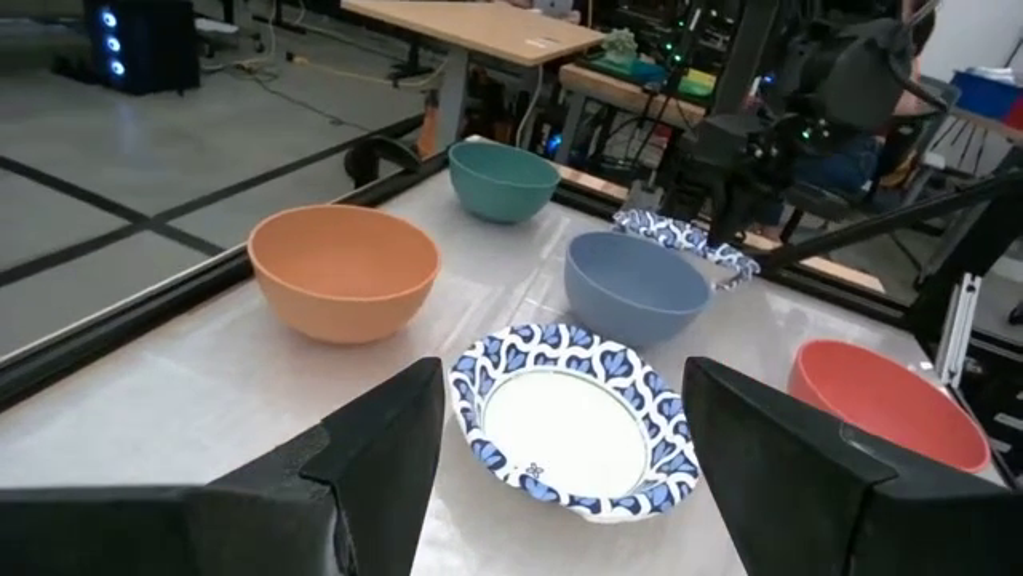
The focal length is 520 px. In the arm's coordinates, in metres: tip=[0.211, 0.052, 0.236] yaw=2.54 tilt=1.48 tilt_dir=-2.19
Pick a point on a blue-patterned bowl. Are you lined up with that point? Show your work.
Blue-patterned bowl: at (569, 415)
Going straight down, the gripper lands: below the image
Offset right in the image ≈ 0.081 m
Offset up in the image ≈ 0.252 m
Image right, in the arm's axes = (cos(yaw), sin(yaw)) = (cos(2.54), sin(2.54)) = (-0.824, 0.566)
Image up, in the arm's axes = (-sin(yaw), cos(yaw)) = (-0.566, -0.824)
Move = offset right * image right + offset up * image up = 0.081 * (-0.824, 0.566) + 0.252 * (-0.566, -0.824) = (-0.209, -0.162) m
Goal = tip + move = (0.211, 0.052) + (-0.209, -0.162) = (0.002, -0.110) m
Length of the move = sqrt((-0.209)^2 + (-0.162)^2) = 0.264 m
Lined up (within 0.02 m)? 0.264 >= 0.02, so no
